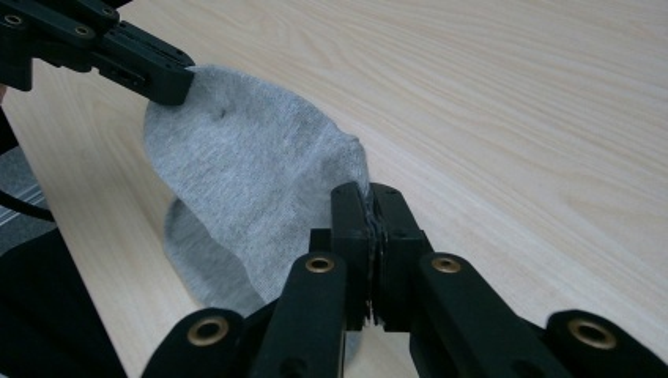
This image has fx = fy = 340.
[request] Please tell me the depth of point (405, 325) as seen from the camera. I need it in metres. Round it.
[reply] Approx. 0.08m
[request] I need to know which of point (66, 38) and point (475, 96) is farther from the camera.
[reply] Point (475, 96)
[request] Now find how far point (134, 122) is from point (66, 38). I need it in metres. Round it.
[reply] Approx. 0.15m
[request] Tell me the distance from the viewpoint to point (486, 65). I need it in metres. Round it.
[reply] Approx. 0.27m
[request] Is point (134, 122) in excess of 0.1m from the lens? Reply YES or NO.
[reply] YES
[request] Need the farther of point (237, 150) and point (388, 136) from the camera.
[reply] Point (388, 136)
